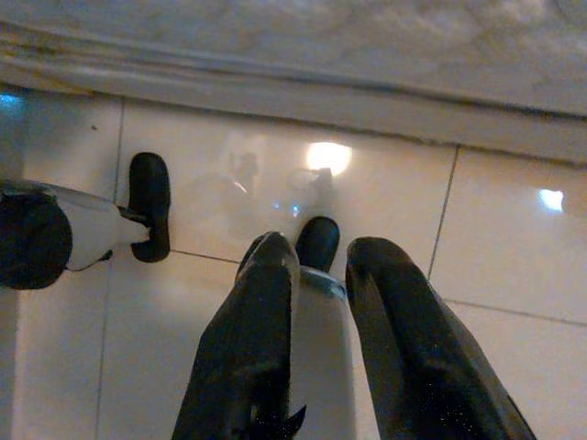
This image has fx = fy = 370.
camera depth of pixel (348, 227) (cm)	63
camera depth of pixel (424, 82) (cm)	25
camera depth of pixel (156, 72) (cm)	36
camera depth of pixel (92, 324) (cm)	70
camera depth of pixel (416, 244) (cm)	62
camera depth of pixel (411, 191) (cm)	61
